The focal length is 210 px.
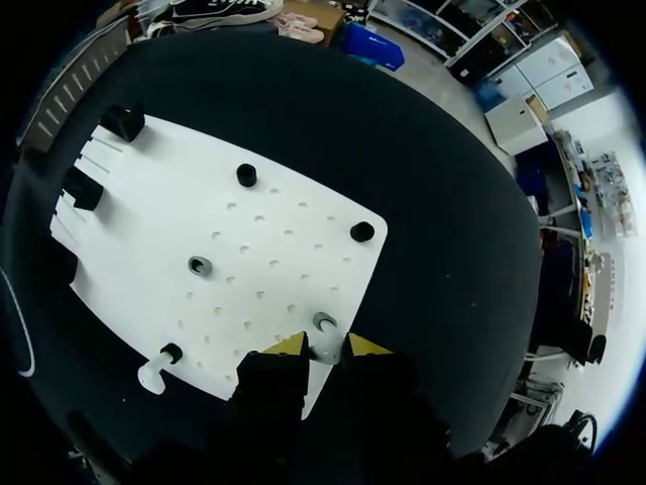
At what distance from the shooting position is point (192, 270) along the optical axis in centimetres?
10.0

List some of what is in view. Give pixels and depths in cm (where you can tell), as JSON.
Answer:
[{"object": "flat white perforated board", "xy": [293, 217], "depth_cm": 12.9}, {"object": "small grey ring", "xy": [199, 266]}]

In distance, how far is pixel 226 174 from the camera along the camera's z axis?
11.9 centimetres

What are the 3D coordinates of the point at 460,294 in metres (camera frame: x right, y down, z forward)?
(0.127, 0.039, 0.172)

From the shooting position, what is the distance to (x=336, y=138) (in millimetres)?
151

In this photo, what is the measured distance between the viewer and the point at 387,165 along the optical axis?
161mm

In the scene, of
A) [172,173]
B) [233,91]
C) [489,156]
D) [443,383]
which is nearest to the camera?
[172,173]

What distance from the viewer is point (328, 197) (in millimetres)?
136

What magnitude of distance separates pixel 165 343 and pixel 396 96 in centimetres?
30.2

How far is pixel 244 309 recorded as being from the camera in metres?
0.116

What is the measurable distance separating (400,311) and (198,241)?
14.8 cm

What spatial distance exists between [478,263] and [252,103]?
263mm

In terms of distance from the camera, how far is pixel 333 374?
133mm

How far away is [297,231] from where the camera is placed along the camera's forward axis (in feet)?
0.423

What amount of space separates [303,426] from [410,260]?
0.156 m

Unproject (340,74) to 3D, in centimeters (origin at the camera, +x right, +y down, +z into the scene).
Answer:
(1.4, -18.5, 16.2)

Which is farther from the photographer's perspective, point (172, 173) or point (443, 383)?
point (443, 383)

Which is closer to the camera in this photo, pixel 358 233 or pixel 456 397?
pixel 358 233
